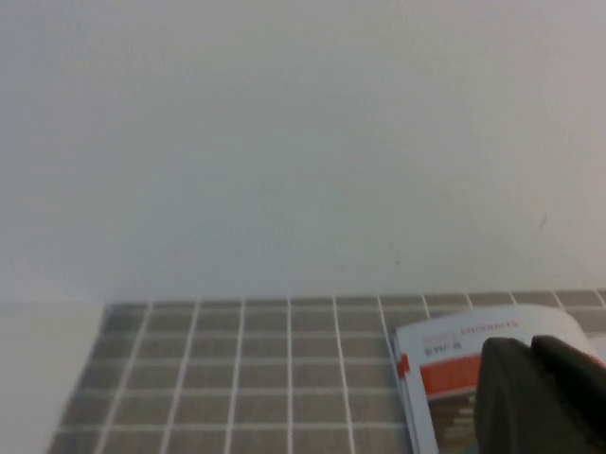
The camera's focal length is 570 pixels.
Does the spot at pixel (546,72) fall at a range of less than 100 centimeters from the camera? yes
Along the viewing direction, how far away is the spot at pixel (563,65)? approx. 50.0 centimeters
distance camera the spot at pixel (532,62) approx. 49.2 centimeters
Estimate the camera's range to the spot at pixel (528,270). approx. 63.3 centimeters
What's the camera's distance to the spot at pixel (523,162)? approx. 55.1 centimeters
Range to the spot at pixel (405,113)? approx. 51.3 centimeters
Report the depth value at the spot at pixel (505,129). approx. 52.9 centimeters
